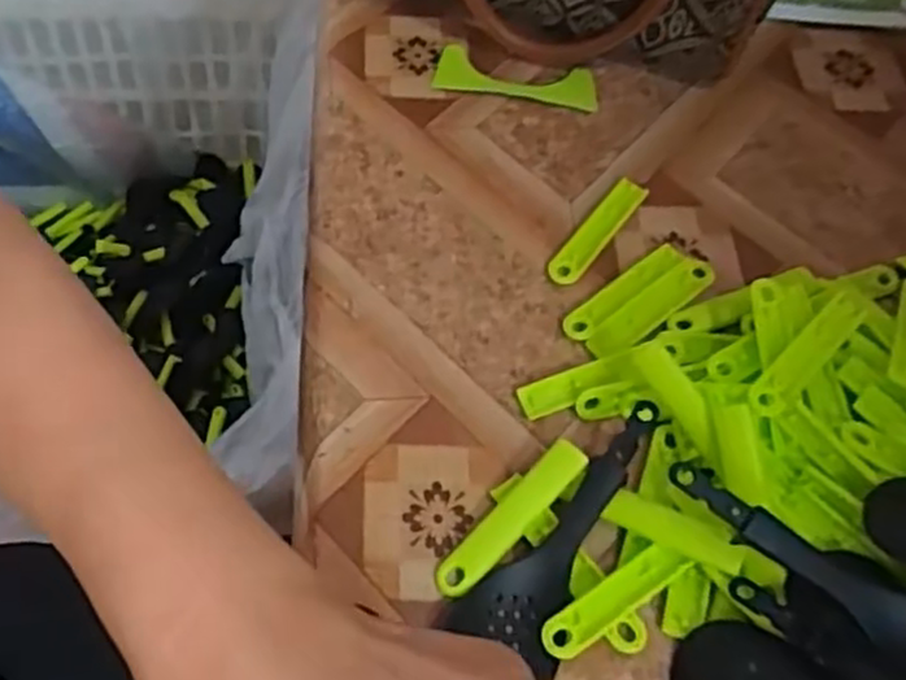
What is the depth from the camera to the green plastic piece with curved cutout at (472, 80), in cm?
47.5
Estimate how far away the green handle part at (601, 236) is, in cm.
42.2
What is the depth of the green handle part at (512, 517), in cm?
34.2
